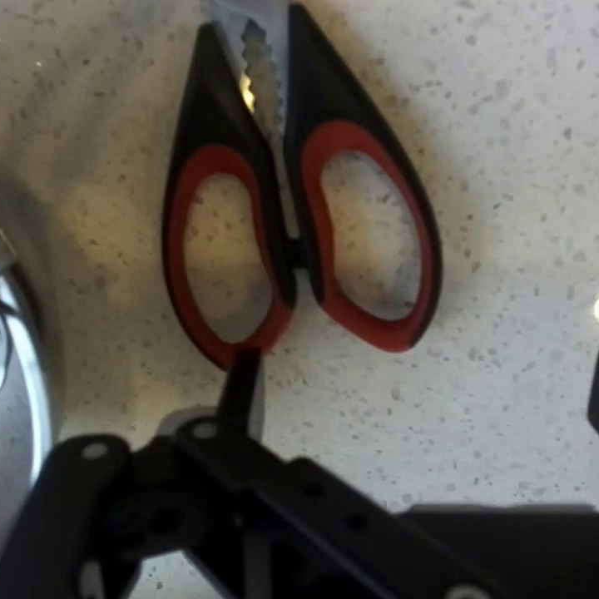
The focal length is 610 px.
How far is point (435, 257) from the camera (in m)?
0.195
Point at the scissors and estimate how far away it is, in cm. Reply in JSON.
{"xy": [334, 121], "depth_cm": 18.1}
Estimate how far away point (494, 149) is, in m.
0.192
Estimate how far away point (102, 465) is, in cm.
10.3
